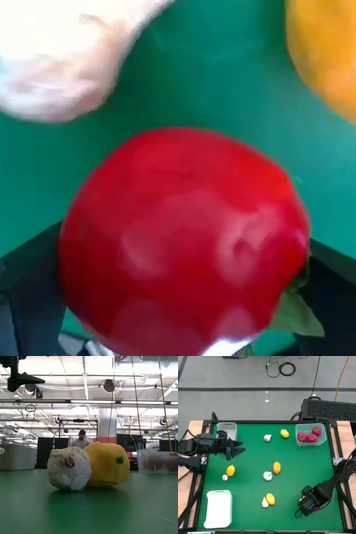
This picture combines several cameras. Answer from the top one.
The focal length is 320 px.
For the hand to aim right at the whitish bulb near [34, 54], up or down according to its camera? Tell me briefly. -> Up in the wrist-cam view.
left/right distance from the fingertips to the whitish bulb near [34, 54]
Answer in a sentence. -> My estimate is 35 millimeters to the left.
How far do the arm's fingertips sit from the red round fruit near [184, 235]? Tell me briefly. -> My estimate: 39 millimeters.
